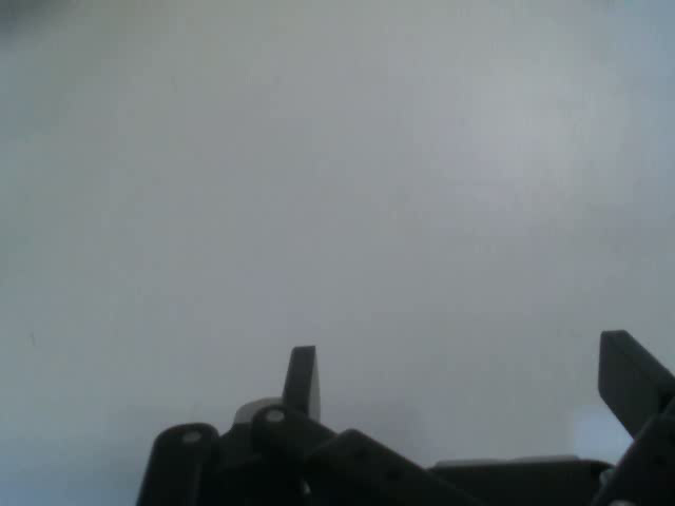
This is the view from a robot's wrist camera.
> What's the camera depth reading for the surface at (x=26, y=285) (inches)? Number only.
12.7
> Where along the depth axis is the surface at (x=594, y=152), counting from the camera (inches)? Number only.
13.1
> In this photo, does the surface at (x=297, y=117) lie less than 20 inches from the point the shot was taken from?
Yes
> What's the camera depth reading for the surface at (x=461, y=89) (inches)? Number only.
13.1
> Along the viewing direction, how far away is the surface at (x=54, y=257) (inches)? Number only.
12.7
